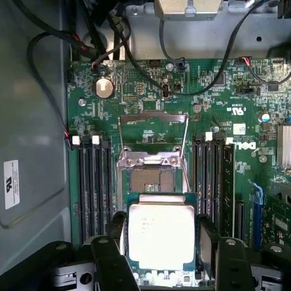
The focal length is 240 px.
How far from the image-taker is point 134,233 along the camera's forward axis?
0.468 feet

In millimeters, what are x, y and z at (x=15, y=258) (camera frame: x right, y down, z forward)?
(-87, 76, 156)

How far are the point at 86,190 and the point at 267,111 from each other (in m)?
0.213

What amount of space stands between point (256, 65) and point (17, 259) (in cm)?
27.8

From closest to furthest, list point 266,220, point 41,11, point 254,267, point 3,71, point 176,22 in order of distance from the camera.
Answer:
point 254,267, point 3,71, point 41,11, point 266,220, point 176,22

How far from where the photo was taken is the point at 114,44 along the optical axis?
269 mm

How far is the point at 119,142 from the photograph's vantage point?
260mm

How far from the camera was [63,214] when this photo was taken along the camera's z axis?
249mm

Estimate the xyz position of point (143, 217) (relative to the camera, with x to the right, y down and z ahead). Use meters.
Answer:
(-0.001, 0.043, 0.143)

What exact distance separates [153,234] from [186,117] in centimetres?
10.3

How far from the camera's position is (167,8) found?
0.170 meters

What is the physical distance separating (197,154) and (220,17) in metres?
0.154

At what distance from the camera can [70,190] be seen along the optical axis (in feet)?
0.858

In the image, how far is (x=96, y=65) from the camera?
247mm

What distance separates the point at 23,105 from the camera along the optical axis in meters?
0.170

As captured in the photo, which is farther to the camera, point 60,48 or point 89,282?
point 60,48

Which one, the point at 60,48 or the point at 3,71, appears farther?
the point at 60,48
